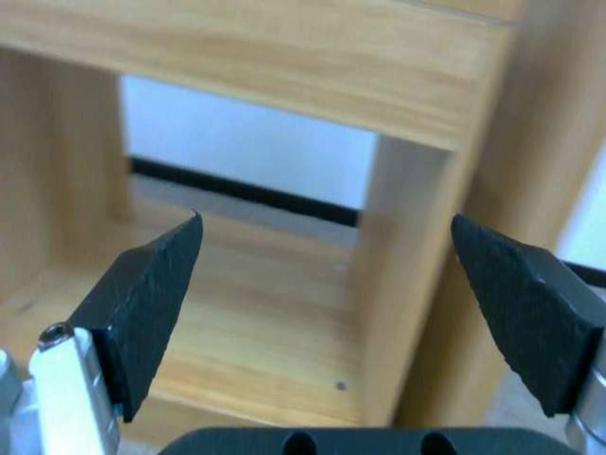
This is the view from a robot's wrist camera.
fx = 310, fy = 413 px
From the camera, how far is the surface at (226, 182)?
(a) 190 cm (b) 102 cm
(b)
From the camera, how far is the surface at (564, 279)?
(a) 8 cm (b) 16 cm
(a)
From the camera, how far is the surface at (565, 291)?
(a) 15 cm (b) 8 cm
(b)
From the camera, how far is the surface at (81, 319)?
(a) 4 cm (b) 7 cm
(b)
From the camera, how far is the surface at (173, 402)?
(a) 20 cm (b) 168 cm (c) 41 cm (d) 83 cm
(c)
